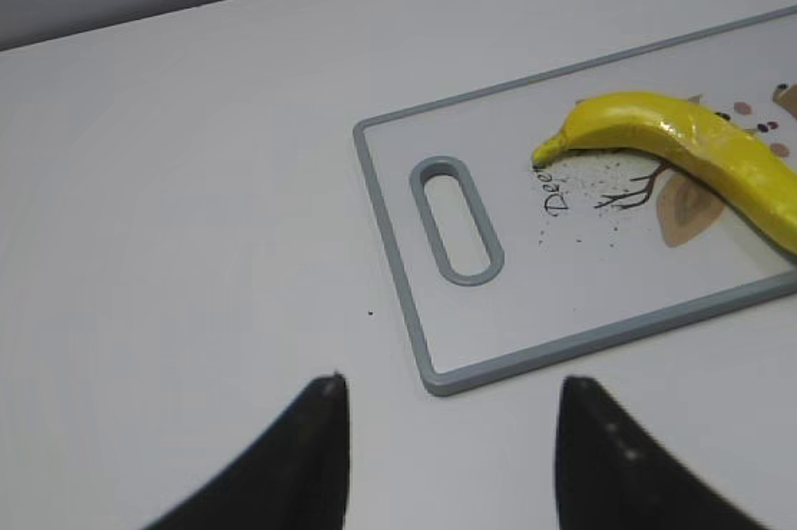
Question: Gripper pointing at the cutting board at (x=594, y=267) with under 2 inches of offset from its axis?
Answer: No

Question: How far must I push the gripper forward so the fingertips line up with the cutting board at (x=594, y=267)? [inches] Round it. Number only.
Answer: 11

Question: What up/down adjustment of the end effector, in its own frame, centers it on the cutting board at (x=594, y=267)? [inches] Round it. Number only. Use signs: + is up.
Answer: -3

